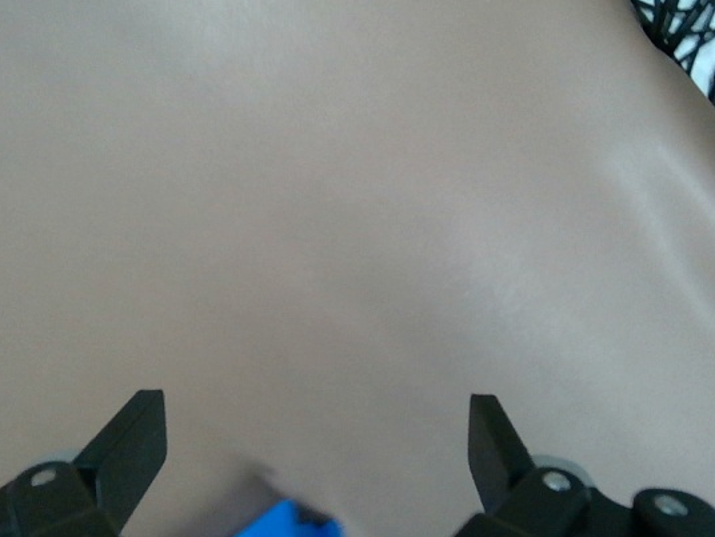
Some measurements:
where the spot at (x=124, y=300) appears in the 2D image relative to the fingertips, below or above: above
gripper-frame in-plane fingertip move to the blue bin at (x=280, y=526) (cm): 5.4 to the left and 23.5 down
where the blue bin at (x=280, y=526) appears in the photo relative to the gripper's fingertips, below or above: below
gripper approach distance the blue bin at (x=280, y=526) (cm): 28.6
